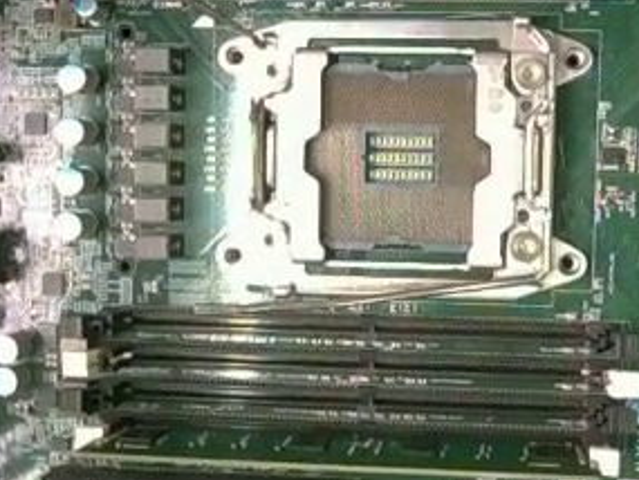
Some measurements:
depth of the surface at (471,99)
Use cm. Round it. 24 centimetres
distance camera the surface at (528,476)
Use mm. 220 millimetres
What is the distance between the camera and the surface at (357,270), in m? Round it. 0.25 metres
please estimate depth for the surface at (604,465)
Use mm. 218 millimetres
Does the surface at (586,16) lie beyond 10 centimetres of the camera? yes
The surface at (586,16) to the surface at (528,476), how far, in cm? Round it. 12 centimetres
